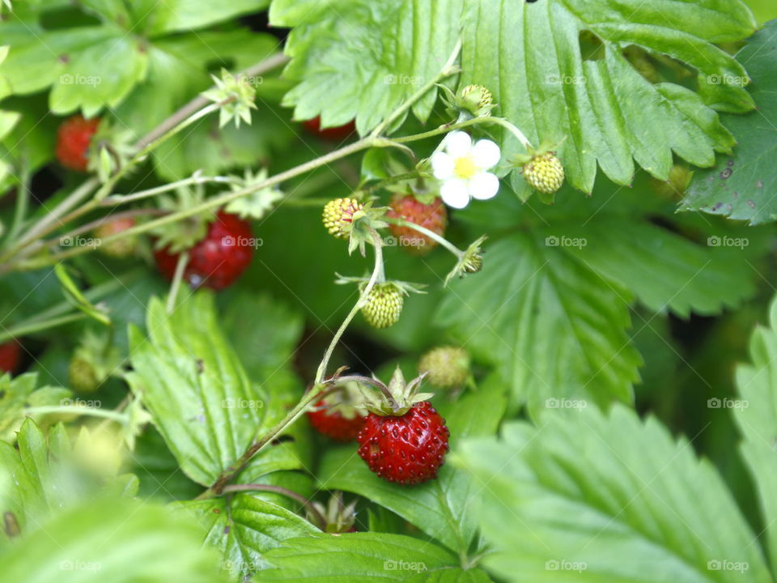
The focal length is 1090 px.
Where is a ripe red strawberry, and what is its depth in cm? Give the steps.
Position in the image: (214, 254)
Endpoints: (167, 277), (252, 235)
Size in the image = sqrt((252 - 167)^2 + (277 - 235)^2) = 95 px
Physical size: about 1.7 cm
Depth = focal length * physical size / size in the image = 1090 * 1.7 / 95 = 19.5 cm
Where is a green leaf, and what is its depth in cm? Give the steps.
Position in the image: (545, 324)
Endpoints: (469, 277), (634, 380)
Size in the image = sqrt((634 - 469)^2 + (380 - 277)^2) = 195 px
Physical size: about 3.4 cm
Depth = focal length * physical size / size in the image = 1090 * 3.4 / 195 = 19.0 cm
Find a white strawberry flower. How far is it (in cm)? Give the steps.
Position in the image: (465, 169)
Endpoints: (463, 207), (467, 134)
Size in the image = sqrt((467 - 463)^2 + (207 - 134)^2) = 73 px
Physical size: about 1.1 cm
Depth = focal length * physical size / size in the image = 1090 * 1.1 / 73 = 16.4 cm
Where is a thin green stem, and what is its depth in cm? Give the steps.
Position in the image: (208, 202)
Endpoints: (14, 267), (389, 141)
Size in the image = sqrt((389 - 14)^2 + (267 - 141)^2) = 396 px
Physical size: about 6.3 cm
Depth = focal length * physical size / size in the image = 1090 * 6.3 / 396 = 17.3 cm
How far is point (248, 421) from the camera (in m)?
0.172
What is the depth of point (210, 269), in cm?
19.5
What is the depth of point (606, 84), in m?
0.166
